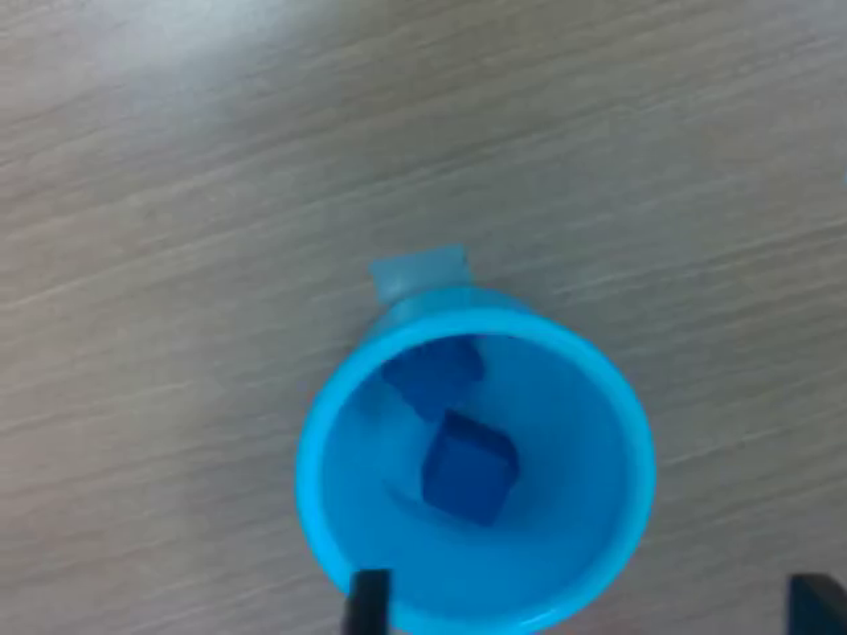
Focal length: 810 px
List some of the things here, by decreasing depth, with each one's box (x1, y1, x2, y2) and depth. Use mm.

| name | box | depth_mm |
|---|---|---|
| blue cube | [382, 336, 484, 422] | 271 |
| blue cube | [422, 411, 519, 527] | 268 |
| blue plastic cup | [296, 247, 655, 635] | 249 |

